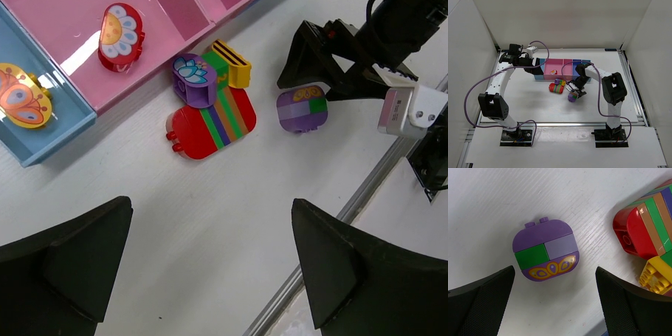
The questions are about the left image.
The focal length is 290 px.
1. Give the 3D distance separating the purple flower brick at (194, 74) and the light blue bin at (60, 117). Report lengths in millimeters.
around 151 mm
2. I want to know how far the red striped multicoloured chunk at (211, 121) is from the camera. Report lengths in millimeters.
around 347 mm
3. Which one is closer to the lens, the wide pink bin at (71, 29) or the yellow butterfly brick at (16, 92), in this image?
the yellow butterfly brick
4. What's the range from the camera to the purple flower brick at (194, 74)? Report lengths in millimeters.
around 317 mm
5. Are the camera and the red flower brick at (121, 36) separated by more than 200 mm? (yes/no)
yes
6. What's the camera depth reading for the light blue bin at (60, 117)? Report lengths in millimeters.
around 306 mm
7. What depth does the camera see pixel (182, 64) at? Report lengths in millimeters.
around 328 mm
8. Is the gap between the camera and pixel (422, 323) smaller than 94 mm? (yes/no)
yes
